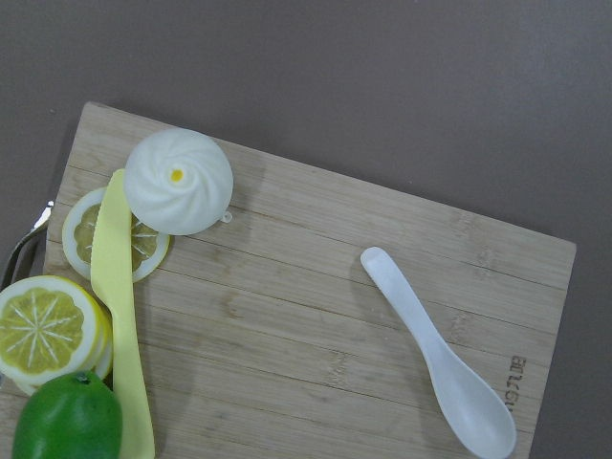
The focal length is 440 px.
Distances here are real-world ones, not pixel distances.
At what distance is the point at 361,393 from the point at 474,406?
0.228 ft

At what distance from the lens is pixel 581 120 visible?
0.32m

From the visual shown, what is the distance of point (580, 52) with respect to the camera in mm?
325

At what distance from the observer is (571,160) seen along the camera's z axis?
0.32 meters

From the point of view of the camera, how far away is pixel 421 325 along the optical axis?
266mm

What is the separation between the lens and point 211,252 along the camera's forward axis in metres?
0.27

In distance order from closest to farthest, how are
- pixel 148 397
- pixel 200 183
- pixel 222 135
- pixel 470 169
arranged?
1. pixel 200 183
2. pixel 148 397
3. pixel 222 135
4. pixel 470 169

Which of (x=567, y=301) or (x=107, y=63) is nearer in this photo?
(x=107, y=63)

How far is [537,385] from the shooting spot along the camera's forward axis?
29.7 centimetres

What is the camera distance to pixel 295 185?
10.94 inches

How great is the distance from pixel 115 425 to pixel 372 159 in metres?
0.22

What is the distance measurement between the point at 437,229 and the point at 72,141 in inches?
9.35

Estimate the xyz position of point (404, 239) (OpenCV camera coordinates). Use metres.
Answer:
(0.064, 0.005, 0.287)

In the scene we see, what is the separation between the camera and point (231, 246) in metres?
0.27

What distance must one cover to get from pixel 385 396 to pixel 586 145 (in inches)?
9.08

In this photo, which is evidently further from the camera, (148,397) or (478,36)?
(478,36)

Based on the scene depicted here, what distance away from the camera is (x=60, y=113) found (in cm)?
27.5

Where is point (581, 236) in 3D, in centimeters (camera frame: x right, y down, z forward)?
(19.8, 0.3, 31.9)

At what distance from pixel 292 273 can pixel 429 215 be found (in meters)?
0.10

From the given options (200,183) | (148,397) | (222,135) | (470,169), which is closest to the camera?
(200,183)

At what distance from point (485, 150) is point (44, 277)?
0.947ft

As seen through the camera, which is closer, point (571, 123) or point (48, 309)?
point (48, 309)

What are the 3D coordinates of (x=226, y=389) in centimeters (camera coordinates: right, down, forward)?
(-4.8, 9.5, 26.8)
